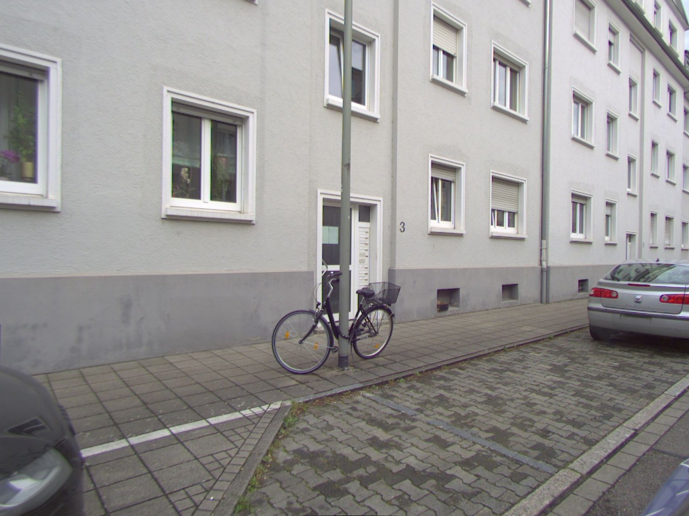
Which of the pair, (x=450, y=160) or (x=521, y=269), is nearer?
(x=450, y=160)

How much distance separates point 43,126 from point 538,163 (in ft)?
37.6

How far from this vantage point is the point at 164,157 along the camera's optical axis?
17.9ft

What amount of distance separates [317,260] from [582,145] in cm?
1081

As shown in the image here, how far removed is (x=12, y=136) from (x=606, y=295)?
8523mm

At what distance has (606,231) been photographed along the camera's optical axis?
582 inches

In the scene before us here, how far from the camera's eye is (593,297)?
7097mm

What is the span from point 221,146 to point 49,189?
2.35 metres

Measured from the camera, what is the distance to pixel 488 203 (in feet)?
33.9

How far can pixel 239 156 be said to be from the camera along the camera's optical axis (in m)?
6.34

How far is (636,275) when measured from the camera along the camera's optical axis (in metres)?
6.72

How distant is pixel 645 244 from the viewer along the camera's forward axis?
17762 millimetres

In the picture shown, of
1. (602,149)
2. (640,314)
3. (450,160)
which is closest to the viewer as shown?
(640,314)

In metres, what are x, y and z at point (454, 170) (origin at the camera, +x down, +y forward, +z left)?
(-1.93, 9.64, -2.50)

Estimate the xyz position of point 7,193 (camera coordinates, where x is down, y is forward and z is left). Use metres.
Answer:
(-0.67, 4.65, 3.62)

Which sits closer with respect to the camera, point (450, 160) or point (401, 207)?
point (401, 207)

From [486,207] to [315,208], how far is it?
16.5ft

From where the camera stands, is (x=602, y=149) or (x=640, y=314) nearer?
(x=640, y=314)

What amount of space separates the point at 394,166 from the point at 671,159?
20252 mm

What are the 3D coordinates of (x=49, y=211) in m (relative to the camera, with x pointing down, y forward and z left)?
(-0.49, 4.71, 3.21)

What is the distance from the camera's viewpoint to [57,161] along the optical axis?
187 inches

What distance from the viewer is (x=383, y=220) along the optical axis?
27.0 ft

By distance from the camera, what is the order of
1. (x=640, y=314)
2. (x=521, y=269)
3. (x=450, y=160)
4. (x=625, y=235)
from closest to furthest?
(x=640, y=314)
(x=450, y=160)
(x=521, y=269)
(x=625, y=235)
